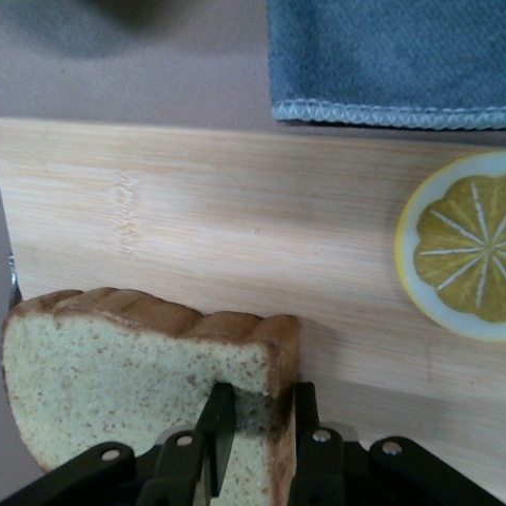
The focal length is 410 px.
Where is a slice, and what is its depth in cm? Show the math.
Location: (504, 239)
Opposite edges: (503, 153), (503, 338)
Size in the image = 338 - 153 = 185 px
Real size ≈ 5.7 cm
Depth = focal length * real size / size in the image = 410 * 5.7 / 185 = 12.6 cm
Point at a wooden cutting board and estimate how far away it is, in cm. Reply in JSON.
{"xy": [260, 224], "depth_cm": 14.8}
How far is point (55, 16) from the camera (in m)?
0.164
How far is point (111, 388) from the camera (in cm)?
17.4
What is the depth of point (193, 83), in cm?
15.2
